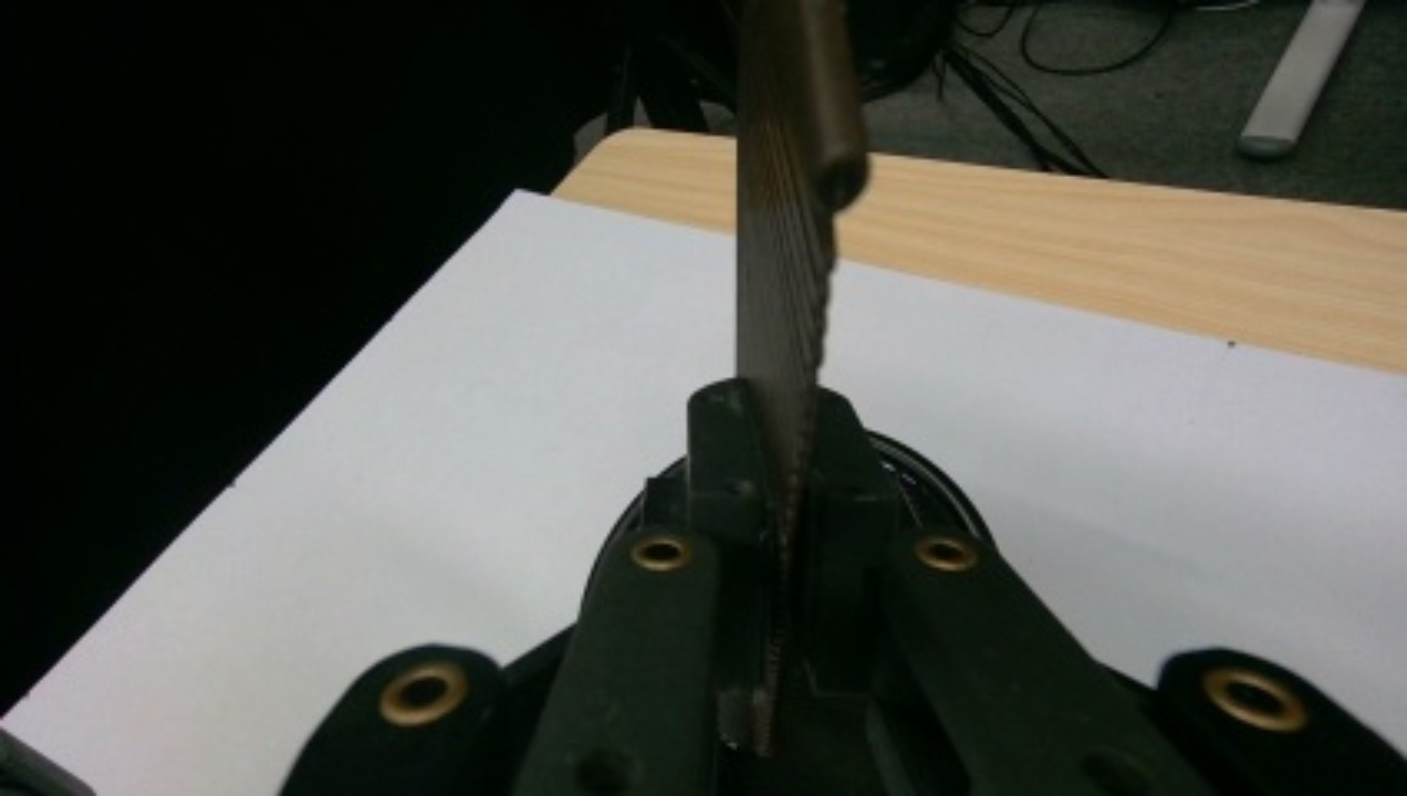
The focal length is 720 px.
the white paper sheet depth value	334 millimetres.
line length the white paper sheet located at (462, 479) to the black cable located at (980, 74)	1408 millimetres.
